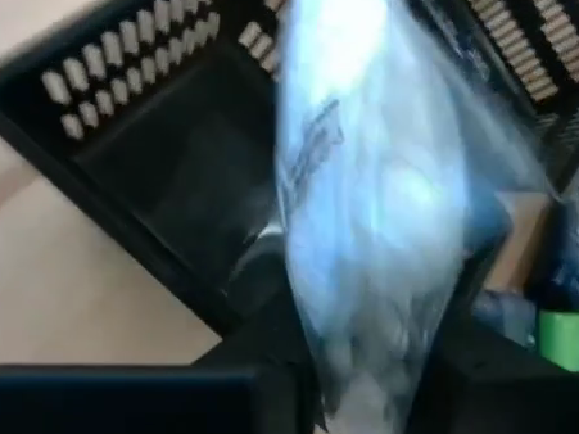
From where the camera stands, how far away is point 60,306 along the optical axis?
150 millimetres

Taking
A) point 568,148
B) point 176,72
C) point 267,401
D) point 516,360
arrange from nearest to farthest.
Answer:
point 267,401
point 516,360
point 176,72
point 568,148

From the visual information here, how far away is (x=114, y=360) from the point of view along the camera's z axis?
6.05 inches

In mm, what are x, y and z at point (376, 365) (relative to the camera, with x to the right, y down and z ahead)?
(14, 23, 64)

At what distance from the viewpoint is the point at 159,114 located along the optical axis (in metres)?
0.170

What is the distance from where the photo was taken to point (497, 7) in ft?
0.800

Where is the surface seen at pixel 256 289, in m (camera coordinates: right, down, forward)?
(-0.014, 0.030, 0.174)

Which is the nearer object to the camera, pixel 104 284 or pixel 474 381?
pixel 474 381

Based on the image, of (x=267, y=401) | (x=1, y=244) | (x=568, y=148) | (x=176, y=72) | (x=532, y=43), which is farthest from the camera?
(x=532, y=43)

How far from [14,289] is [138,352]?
0.153 ft

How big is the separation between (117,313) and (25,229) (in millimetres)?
43

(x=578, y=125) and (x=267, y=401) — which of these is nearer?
(x=267, y=401)

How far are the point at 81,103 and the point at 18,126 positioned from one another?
0.109 ft

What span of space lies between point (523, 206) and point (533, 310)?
6.9 centimetres

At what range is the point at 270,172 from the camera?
0.614 feet

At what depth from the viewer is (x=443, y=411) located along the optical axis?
0.062m

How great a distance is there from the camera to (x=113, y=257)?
0.520 ft

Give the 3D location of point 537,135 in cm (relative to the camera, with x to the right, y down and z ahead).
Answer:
(15.2, -5.0, 24.5)

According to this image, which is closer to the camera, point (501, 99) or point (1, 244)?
point (1, 244)

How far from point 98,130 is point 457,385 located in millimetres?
147

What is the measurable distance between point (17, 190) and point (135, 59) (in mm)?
62

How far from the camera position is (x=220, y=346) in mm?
65

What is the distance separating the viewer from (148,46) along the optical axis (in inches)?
5.69
